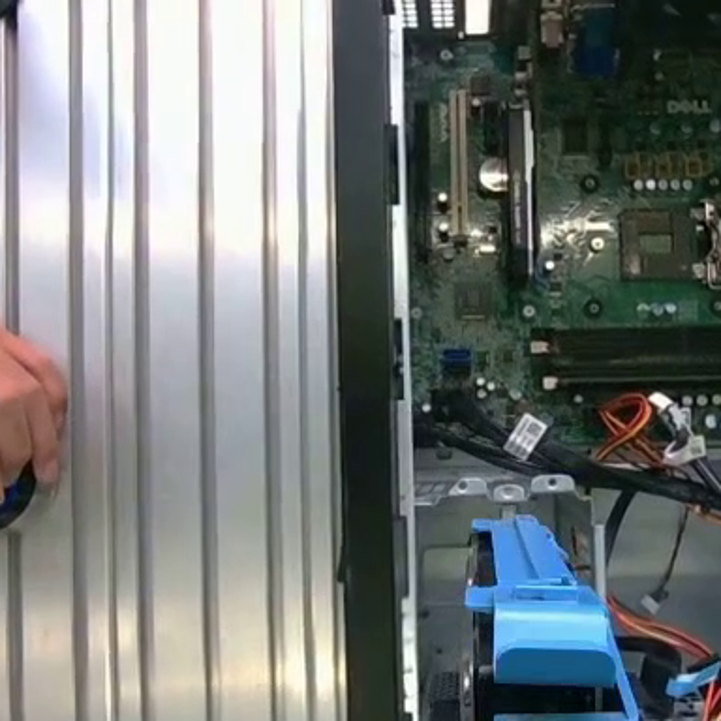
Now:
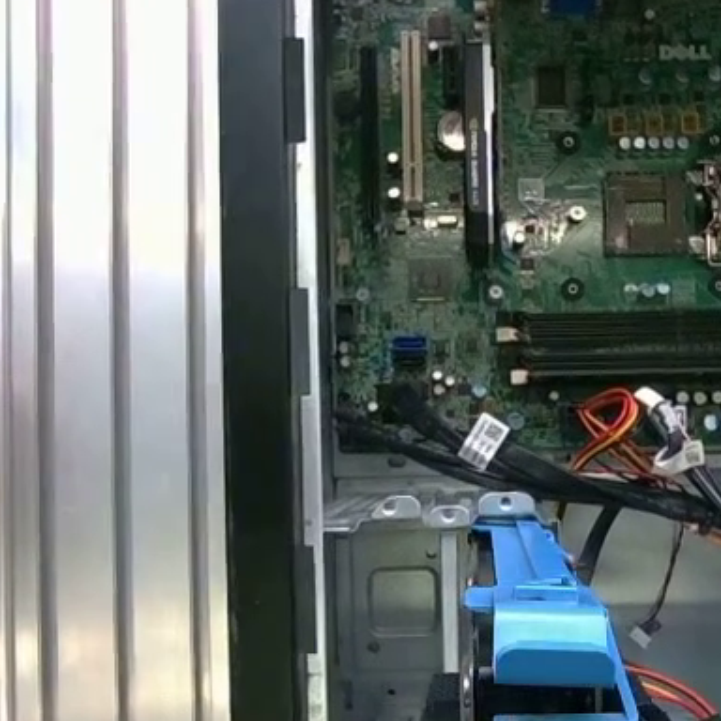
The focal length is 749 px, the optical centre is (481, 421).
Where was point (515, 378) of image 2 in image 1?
[546, 384]
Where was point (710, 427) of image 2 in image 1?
[710, 425]
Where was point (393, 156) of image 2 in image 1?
[443, 196]
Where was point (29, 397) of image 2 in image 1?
[128, 399]
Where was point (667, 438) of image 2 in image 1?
[675, 434]
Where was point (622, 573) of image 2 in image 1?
[636, 549]
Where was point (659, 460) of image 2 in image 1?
[669, 453]
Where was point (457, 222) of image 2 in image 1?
[496, 251]
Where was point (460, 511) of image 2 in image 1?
[517, 489]
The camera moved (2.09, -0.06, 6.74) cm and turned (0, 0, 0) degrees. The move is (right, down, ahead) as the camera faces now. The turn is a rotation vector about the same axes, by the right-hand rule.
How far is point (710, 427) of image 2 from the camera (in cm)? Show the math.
Match in image 1: (710, 425)
Lens distortion: small
Without the rotation = (710, 425) rotated by (0, 0, 0) degrees = (710, 425)
Disparity in y = 425 - 427 = -2 px, too small to triangulate
Depth: about 36.9 cm
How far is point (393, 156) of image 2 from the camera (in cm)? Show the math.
Match in image 1: (443, 196)
Lens distortion: small
Without the rotation = (443, 196) rotated by (0, 0, 0) degrees = (443, 196)
Disparity in x = 443 - 393 = 50 px
Pixels from centre = 443 - 481 = -38 px
Depth = (focal length * move right - pixels from centre * move ahead) / disparity = (749 * 2.09 - (-38) * 6.74) / 50 = (1565.41 - (-256.12)) / 50 = 1821.53 / 50 = 36.4 cm
